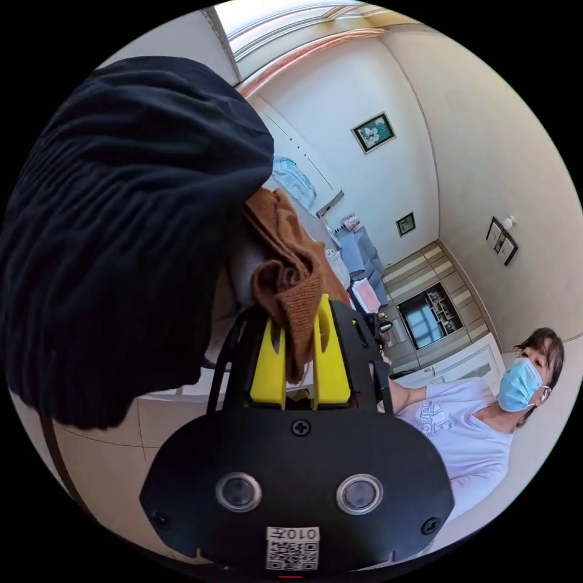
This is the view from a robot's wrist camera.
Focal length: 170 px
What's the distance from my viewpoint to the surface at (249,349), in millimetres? 80 mm
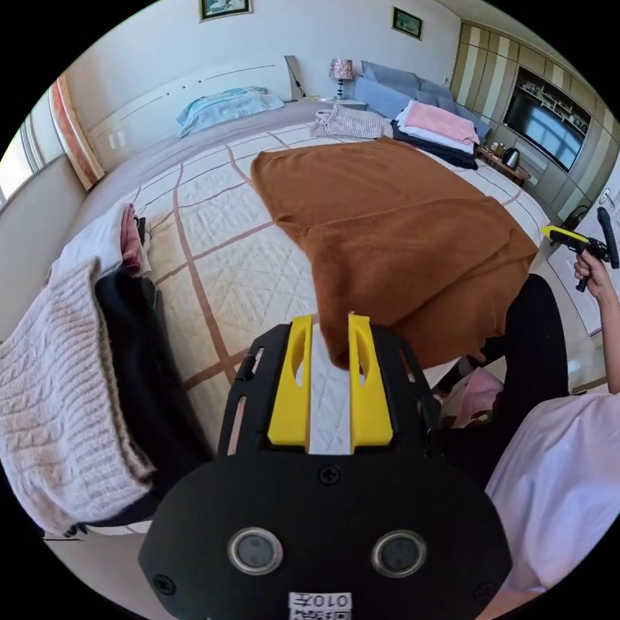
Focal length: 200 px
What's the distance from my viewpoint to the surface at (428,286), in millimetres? 245 mm
